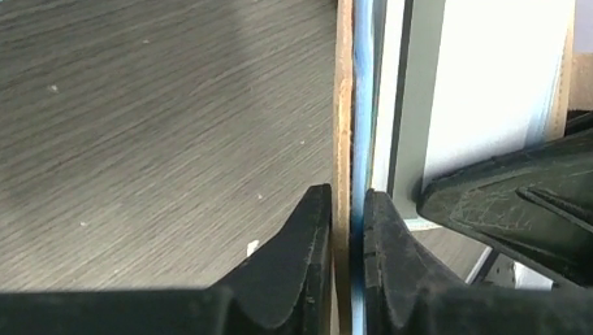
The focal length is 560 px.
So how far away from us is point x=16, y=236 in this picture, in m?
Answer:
The depth is 0.207m.
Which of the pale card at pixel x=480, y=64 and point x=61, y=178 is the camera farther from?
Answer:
I think point x=61, y=178.
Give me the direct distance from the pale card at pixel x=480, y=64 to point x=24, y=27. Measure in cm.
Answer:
I get 15.7cm.
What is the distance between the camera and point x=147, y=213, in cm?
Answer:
24.9cm, roughly.
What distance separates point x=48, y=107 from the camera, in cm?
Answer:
Depth: 21.2cm.
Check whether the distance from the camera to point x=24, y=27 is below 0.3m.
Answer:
Yes.
